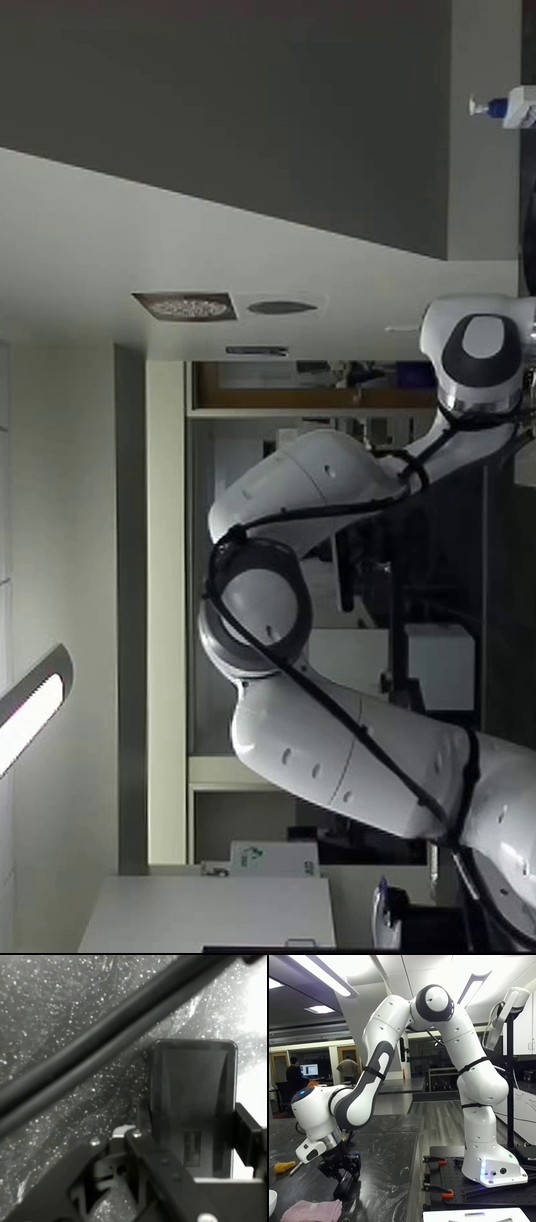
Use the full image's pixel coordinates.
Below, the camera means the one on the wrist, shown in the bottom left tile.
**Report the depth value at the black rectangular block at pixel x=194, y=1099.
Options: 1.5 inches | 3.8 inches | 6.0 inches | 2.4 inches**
6.0 inches

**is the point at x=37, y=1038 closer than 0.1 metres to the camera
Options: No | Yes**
No

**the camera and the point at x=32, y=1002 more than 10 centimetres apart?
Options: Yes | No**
Yes

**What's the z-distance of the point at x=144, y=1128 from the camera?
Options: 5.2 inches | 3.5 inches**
5.2 inches

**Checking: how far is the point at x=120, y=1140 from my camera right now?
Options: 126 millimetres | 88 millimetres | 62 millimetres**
126 millimetres

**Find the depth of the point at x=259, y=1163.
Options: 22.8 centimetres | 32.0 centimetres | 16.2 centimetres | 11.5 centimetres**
11.5 centimetres

